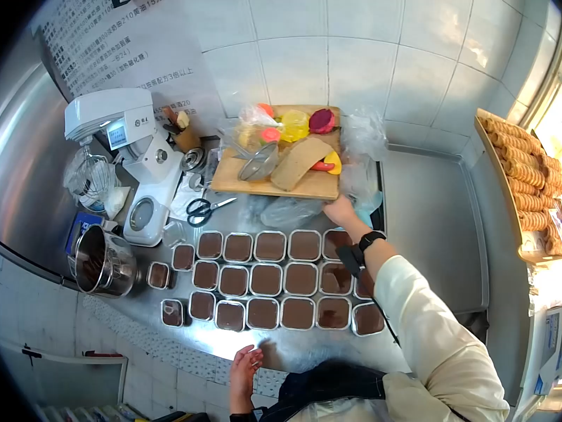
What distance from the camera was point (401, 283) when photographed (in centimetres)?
29.8

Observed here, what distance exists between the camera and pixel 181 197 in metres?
0.75

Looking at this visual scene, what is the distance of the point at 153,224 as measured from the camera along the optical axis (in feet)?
2.26

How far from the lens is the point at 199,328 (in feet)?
1.78

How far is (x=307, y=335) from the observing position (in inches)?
19.63

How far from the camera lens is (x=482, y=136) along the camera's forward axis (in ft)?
1.06

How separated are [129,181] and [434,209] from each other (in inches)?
54.51

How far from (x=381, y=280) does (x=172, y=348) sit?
1607mm

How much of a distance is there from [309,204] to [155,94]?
75.2 cm

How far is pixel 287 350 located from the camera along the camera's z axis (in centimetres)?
48.7

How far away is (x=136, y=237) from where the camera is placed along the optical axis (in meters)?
0.69

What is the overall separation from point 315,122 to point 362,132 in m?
0.14

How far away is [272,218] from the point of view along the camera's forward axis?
1.910 ft

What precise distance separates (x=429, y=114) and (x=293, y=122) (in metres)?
0.50

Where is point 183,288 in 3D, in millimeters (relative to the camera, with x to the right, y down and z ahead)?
(-303, 234, 587)

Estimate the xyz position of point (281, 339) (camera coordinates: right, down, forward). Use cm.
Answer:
(-0.5, 34.1, 50.4)

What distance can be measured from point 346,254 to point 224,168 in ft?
1.29

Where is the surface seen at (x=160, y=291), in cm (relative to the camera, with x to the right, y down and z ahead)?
(-40.6, 26.3, 60.4)
